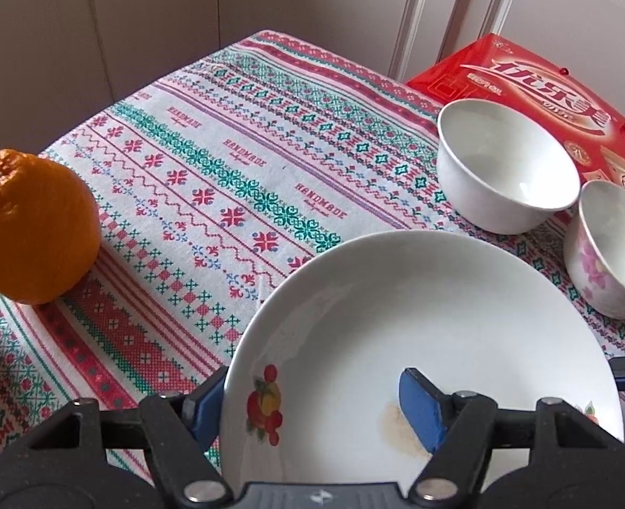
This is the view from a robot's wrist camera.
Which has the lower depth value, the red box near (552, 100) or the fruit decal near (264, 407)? the fruit decal
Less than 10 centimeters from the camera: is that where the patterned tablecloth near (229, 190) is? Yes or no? no
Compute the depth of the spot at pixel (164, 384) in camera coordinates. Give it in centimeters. ~18.2 centimeters
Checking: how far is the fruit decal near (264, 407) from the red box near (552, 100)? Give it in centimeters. ~51.0 centimeters
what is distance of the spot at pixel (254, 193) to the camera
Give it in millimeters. ~257 millimeters
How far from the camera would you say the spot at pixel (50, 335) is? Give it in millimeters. ~187 millimeters
